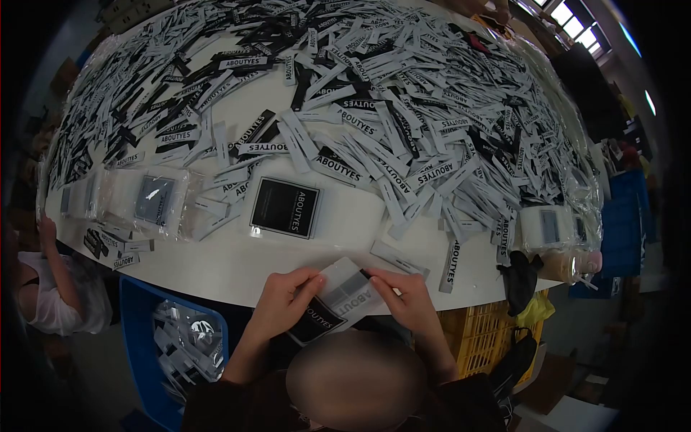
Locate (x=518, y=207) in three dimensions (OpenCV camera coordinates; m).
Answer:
(0.421, -0.018, 0.403)

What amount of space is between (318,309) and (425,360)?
18.7cm

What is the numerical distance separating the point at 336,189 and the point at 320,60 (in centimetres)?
30.6

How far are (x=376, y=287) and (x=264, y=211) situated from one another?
0.213 m

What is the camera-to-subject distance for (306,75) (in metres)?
0.419

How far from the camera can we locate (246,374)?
0.789 feet

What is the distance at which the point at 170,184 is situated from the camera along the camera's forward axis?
0.308 m

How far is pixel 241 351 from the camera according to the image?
0.242 m

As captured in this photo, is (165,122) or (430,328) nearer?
(430,328)

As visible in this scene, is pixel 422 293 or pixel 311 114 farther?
pixel 311 114

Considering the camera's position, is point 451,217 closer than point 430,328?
No

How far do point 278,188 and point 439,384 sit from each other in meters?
0.450

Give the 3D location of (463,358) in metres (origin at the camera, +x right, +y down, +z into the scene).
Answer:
(0.325, 0.383, 0.430)

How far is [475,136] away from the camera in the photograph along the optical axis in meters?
0.426

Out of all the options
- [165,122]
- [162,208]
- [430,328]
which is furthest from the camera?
[165,122]

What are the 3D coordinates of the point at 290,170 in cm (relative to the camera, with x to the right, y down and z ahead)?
(-8.8, -7.5, 36.3)

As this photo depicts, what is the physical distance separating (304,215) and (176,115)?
15.70 inches

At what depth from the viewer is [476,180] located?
41.4cm

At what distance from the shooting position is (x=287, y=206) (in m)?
0.360

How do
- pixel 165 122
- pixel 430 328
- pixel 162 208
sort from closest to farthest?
pixel 430 328, pixel 162 208, pixel 165 122

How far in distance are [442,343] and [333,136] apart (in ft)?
1.329

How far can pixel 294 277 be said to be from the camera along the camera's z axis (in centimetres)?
25.9

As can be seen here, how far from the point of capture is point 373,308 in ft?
0.975
